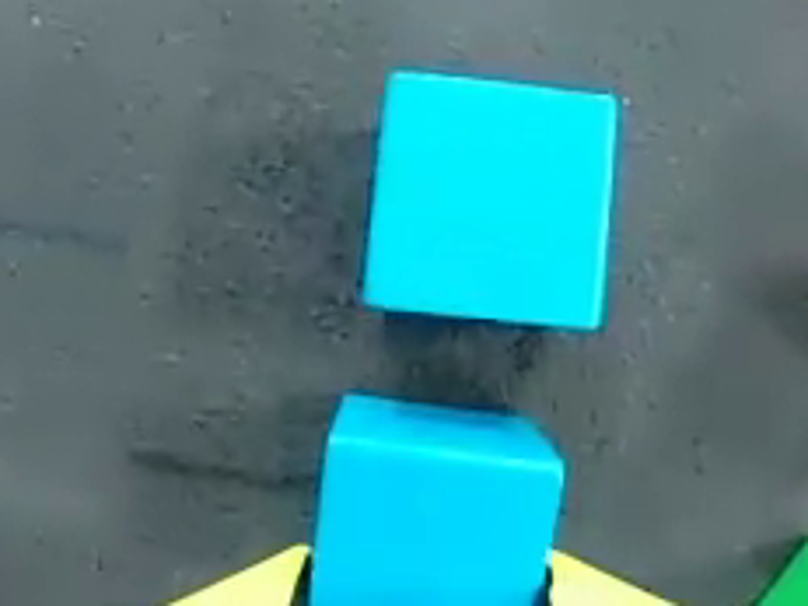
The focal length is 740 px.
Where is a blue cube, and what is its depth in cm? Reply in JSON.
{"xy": [435, 506], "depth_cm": 8.9}
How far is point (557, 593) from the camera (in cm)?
8.8
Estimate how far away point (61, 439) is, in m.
0.12
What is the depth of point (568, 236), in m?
0.09
